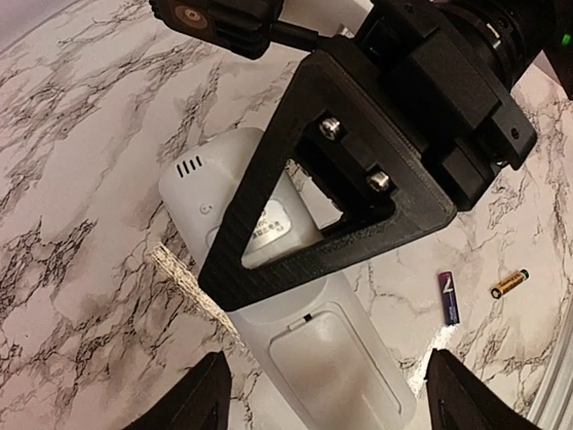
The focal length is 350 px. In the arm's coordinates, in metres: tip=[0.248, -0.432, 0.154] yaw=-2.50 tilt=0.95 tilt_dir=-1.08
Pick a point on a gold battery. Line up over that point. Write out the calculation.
Gold battery: pixel (518, 278)
Where the gripper would land: (318, 370)
Error right in the picture ≈ 0.197 m
Error up in the picture ≈ 0.062 m
Picture right, in the arm's axes = (cos(yaw), sin(yaw)) = (cos(-2.50), sin(-2.50)) = (-0.801, -0.598)
Picture up, in the arm's axes = (-sin(yaw), cos(yaw)) = (0.598, -0.801)
Move = error right · picture right + error up · picture up = 0.197 · (-0.801, -0.598) + 0.062 · (0.598, -0.801) = (-0.121, -0.167) m
Goal = tip + move = (0.248, -0.432) + (-0.121, -0.167) = (0.127, -0.599) m
Distance to move = √((-0.121)² + (-0.167)²) = 0.206 m
Lined up already (within 0.02 m)? 0.206 ≥ 0.02, so no
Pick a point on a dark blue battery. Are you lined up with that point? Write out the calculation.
Dark blue battery: pixel (447, 286)
Where the gripper would land: (318, 370)
Error right in the picture ≈ 0.122 m
Error up in the picture ≈ 0.058 m
Picture right, in the arm's axes = (cos(yaw), sin(yaw)) = (cos(-2.50), sin(-2.50)) = (-0.801, -0.598)
Picture up, in the arm's axes = (-sin(yaw), cos(yaw)) = (0.598, -0.801)
Move = error right · picture right + error up · picture up = 0.122 · (-0.801, -0.598) + 0.058 · (0.598, -0.801) = (-0.063, -0.119) m
Goal = tip + move = (0.248, -0.432) + (-0.063, -0.119) = (0.185, -0.551) m
Distance to move = √((-0.063)² + (-0.119)²) = 0.135 m
Lined up (within 0.02 m)? 0.135 ≥ 0.02, so no
